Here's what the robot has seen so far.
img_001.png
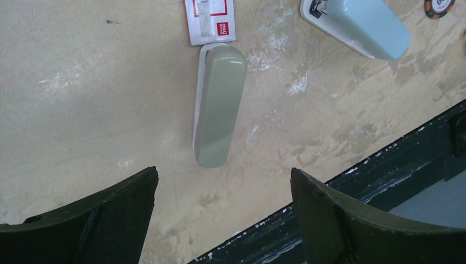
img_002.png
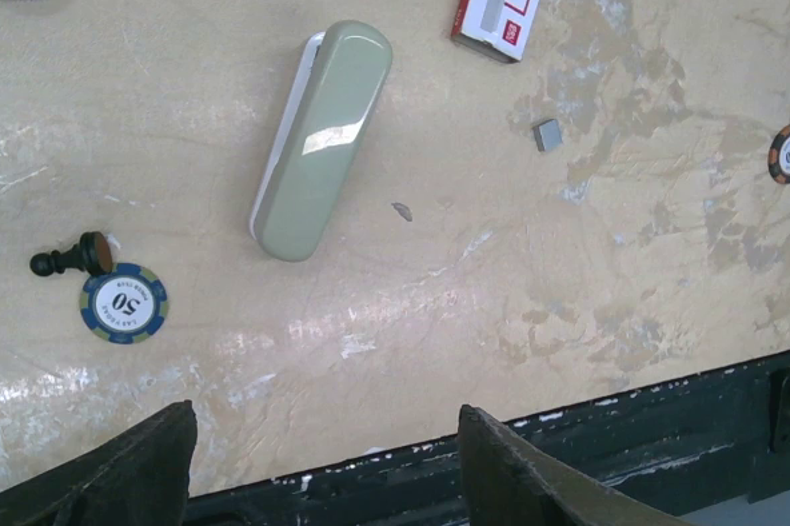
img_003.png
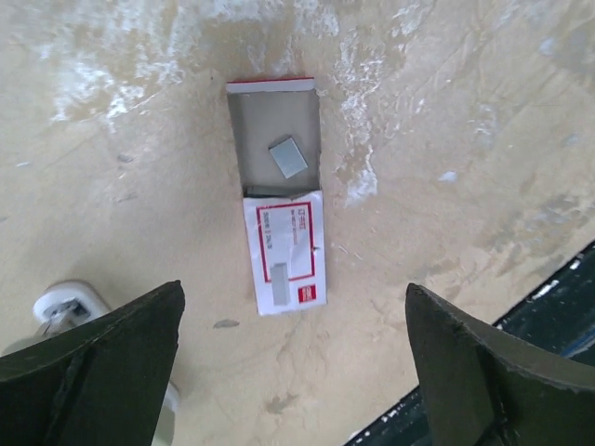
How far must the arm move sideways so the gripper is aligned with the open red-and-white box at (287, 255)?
0.6 centimeters left.
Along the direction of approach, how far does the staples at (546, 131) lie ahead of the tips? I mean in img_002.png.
21.5 centimeters.
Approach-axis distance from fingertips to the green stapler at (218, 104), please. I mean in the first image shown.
5.4 centimeters.
